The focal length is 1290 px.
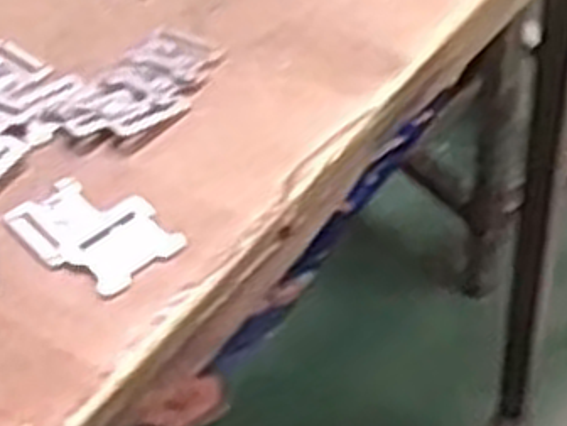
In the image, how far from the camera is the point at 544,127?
1132 millimetres

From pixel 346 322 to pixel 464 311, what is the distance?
6.63 inches

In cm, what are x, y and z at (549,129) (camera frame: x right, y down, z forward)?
(22.5, -7.1, 113.4)

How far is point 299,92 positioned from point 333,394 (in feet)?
2.878

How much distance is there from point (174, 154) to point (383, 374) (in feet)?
3.140

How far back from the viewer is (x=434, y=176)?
1843mm

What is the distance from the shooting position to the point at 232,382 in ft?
5.101

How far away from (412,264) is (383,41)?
1.006 metres

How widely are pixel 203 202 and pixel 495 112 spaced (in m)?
0.896

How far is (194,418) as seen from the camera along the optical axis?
151.5cm

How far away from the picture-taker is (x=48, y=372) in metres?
0.606

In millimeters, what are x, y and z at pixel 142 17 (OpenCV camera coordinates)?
(-88, -122, 808)

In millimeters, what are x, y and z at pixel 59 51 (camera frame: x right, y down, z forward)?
(-134, -97, 771)

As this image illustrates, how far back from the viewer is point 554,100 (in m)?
1.106

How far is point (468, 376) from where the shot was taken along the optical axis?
1640 millimetres

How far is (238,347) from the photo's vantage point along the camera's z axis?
1511 millimetres

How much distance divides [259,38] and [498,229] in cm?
89.6

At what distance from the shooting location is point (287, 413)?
1.568m
